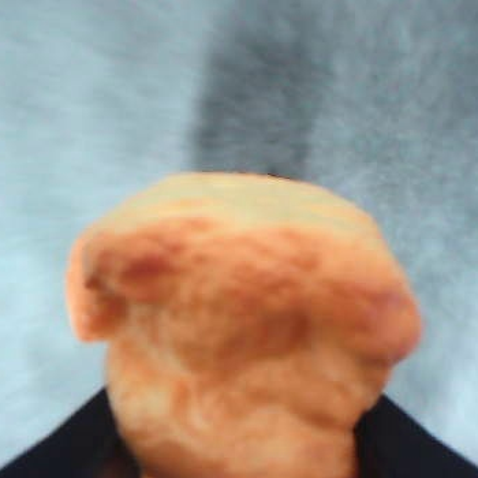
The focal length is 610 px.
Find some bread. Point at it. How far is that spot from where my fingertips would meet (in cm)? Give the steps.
Where the fingertips would meet: at (239, 363), depth ≈ 12.3 cm
Bread: at (243, 342), depth ≈ 7.6 cm
Ahead = object depth - fingertip depth = 7.6 - 12.3 = -4.7 cm
Right of the fingertips ≈ 0.0 cm
Down from the fingertips ≈ -1.4 cm
Distance = √(ahead² + right² + down²) = √((-4.7)² + 0.0² + (-1.4)²) = 4.9 cm
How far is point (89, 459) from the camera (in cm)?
7.9
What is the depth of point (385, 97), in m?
0.12
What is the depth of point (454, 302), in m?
0.14
